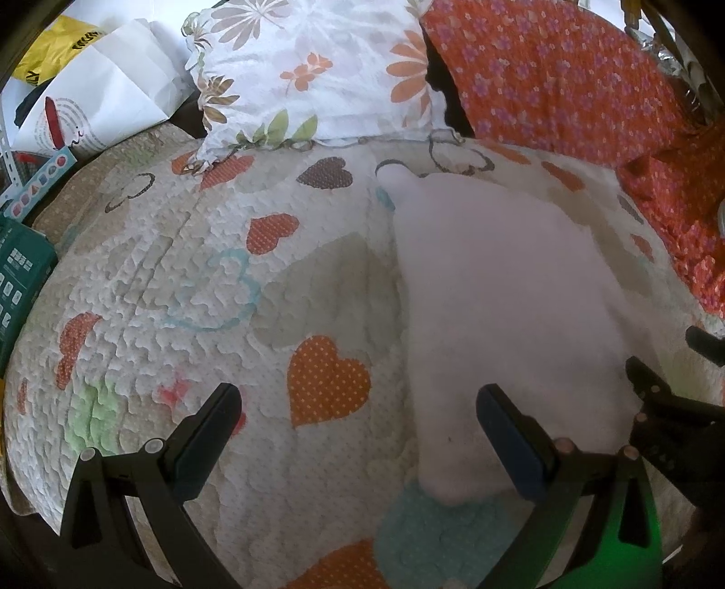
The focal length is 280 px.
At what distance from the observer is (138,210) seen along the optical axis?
11.79 inches

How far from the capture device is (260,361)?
179 mm

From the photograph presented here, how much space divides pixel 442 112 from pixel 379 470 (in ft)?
1.710

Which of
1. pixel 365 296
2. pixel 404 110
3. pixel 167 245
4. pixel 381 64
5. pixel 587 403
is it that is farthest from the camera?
pixel 404 110

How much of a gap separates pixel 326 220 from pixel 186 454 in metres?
0.244

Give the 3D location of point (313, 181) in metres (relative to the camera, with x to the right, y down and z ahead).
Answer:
(-0.056, -0.151, 0.317)

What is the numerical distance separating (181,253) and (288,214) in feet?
0.409

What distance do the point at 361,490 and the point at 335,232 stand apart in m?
0.213

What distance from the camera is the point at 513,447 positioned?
0.070m

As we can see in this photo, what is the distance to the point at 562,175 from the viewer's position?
0.344 metres

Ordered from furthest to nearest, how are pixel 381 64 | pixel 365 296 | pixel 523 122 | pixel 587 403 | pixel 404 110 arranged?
pixel 523 122 > pixel 404 110 > pixel 381 64 > pixel 365 296 > pixel 587 403

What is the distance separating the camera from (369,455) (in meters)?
0.140

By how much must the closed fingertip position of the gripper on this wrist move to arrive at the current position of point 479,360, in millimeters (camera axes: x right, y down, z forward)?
(62, -5, 2)

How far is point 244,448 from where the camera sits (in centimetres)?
14.0

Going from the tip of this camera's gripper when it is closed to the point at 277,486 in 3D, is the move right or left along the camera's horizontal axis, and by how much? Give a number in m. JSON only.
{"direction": "left", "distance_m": 0.046}

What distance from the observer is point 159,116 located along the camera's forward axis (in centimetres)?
39.4

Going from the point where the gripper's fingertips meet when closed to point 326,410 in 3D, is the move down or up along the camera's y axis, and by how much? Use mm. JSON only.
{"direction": "down", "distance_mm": 30}

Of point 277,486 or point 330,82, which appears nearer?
point 277,486

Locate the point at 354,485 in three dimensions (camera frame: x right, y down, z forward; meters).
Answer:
(-0.002, 0.100, 0.129)

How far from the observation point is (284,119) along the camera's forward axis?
0.346m

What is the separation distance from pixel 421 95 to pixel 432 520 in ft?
1.636

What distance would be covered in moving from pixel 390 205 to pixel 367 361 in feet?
0.574

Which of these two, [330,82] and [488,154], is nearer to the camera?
[330,82]

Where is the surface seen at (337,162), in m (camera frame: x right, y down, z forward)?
(-0.029, -0.190, 0.340)

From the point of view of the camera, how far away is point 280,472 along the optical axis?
0.133 metres

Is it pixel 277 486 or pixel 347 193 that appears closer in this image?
pixel 277 486

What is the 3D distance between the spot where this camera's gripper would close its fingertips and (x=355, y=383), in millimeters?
42
